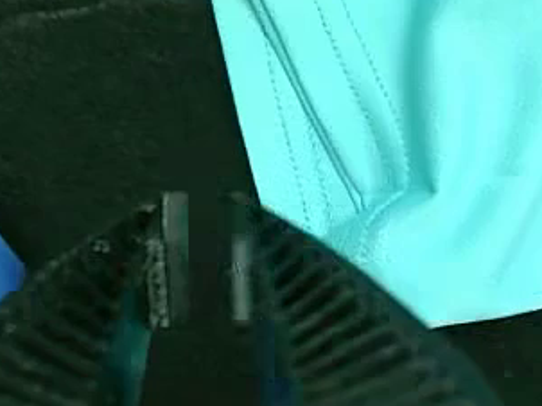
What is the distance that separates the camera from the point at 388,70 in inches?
7.68

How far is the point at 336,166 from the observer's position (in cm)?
20.3

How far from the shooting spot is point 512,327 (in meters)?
0.224

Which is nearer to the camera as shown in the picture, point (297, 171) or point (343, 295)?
point (343, 295)

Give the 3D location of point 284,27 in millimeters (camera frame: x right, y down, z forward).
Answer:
(3, -41, 191)

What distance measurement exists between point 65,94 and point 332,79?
69 millimetres

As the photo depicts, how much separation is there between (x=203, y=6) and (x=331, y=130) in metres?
0.044

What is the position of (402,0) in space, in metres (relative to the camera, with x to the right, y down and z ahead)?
(0.031, -0.048, 0.190)

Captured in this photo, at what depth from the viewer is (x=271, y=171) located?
0.667 feet

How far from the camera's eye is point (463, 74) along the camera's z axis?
19.0cm

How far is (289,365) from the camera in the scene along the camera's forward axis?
0.099 metres

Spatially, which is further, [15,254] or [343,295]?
[15,254]

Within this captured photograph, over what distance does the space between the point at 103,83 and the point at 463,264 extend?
10.1 cm

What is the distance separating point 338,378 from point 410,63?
0.113m

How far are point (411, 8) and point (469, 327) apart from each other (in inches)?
3.49

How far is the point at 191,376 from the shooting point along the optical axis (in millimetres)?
238

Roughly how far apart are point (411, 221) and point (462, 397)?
10.9cm

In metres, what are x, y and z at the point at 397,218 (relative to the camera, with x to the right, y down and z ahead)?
(0.031, 0.004, 0.200)

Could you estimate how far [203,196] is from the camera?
21.7 cm

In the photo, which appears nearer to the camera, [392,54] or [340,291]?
[340,291]

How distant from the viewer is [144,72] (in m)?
0.204
